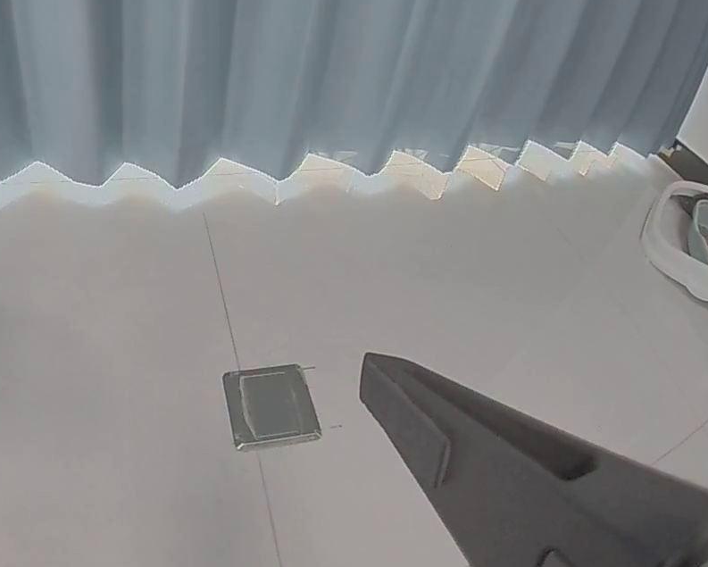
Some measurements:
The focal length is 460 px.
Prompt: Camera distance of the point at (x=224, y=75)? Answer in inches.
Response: It's roughly 28.7 in from the lens.

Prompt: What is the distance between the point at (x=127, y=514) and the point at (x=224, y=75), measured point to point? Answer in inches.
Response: I get 26.9 in.

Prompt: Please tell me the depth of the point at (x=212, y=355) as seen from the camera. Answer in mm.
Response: Somewhere near 673 mm.

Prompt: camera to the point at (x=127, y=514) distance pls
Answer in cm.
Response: The depth is 49.8 cm.

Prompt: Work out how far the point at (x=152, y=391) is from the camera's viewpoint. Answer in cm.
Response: That's 61.2 cm.

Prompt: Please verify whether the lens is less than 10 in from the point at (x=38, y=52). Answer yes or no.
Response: no

